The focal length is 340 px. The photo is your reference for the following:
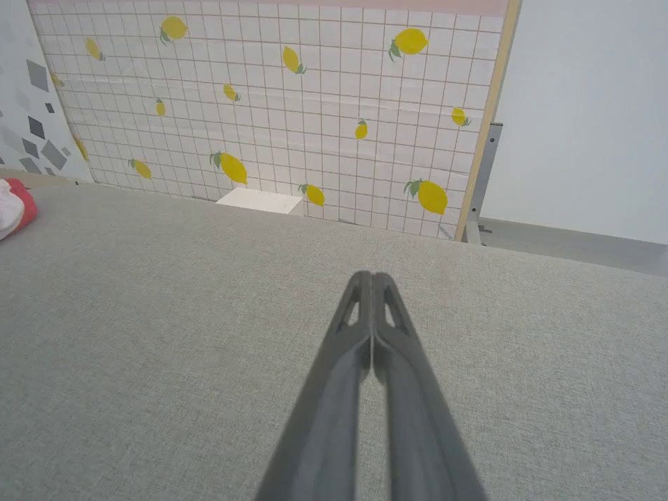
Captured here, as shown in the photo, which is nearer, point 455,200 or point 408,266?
point 408,266

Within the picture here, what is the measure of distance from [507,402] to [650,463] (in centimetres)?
9.2

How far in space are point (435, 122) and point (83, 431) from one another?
0.811m

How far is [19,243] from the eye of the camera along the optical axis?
40.2 cm

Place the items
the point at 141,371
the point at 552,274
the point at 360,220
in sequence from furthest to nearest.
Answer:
the point at 360,220, the point at 552,274, the point at 141,371

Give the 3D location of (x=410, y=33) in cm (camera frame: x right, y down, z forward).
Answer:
(16.5, -46.2, 71.2)

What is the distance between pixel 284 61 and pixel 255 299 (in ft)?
2.319

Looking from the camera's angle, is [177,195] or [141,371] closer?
[141,371]

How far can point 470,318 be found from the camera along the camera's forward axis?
0.304m

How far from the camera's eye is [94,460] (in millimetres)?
212

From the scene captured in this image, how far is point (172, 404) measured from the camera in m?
0.239

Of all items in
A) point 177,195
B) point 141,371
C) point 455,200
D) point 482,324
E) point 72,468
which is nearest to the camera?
point 72,468

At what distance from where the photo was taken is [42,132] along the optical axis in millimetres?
1178

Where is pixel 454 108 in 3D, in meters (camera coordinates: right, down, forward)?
(0.278, -0.325, 0.764)

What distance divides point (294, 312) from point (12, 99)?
141.6 centimetres

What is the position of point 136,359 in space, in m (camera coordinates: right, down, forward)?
(-0.149, 0.083, 0.269)

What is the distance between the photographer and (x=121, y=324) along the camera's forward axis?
11.71 inches

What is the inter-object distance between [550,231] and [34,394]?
119.0cm

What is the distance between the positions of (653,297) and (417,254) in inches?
10.28

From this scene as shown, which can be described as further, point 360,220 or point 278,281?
point 360,220

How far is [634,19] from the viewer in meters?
0.700

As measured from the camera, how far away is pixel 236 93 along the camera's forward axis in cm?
90.4

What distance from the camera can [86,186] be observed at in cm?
56.5
